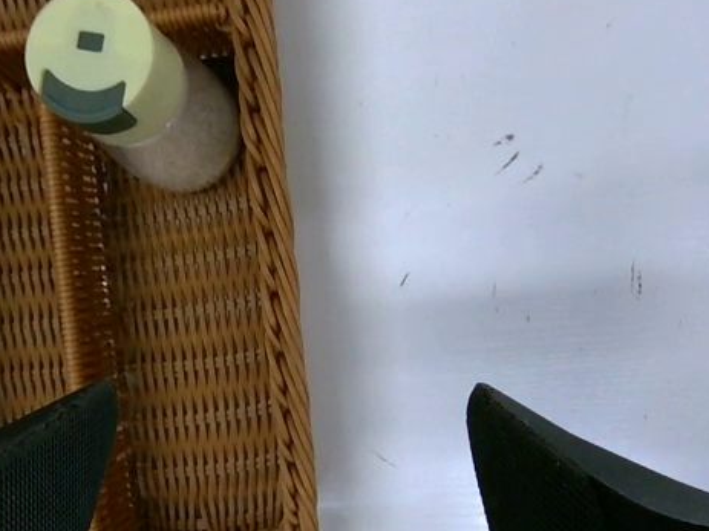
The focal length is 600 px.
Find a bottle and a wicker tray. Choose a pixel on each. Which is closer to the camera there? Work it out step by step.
Bottle: at (104, 69), depth ≈ 20.5 cm
Wicker tray: at (26, 273), depth ≈ 32.4 cm
Comparison: 20.5 < 32.4
Closer to the camera: bottle
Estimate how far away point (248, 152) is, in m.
0.257
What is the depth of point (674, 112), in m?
0.296
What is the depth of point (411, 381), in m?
0.320
